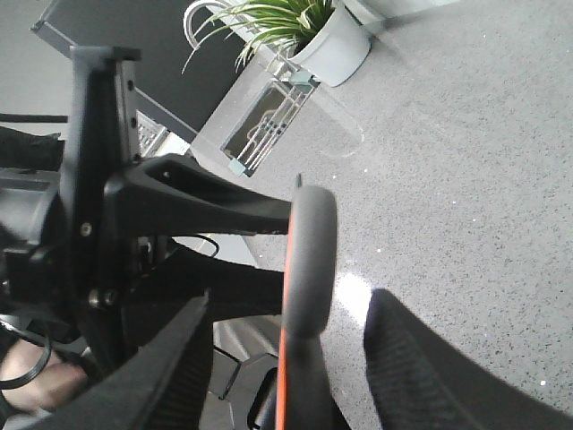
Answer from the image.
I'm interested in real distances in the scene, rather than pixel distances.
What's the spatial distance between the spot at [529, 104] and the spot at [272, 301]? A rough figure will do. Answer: 19 inches.
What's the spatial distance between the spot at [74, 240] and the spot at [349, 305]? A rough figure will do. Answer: 18 inches.
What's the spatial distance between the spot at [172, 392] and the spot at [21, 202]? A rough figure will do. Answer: 5 inches.
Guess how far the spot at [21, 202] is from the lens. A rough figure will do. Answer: 7 inches.
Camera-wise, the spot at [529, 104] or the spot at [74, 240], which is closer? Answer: The spot at [74, 240].
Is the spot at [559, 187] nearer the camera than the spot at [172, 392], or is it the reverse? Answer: The spot at [172, 392].
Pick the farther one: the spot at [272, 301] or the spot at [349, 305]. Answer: The spot at [349, 305].
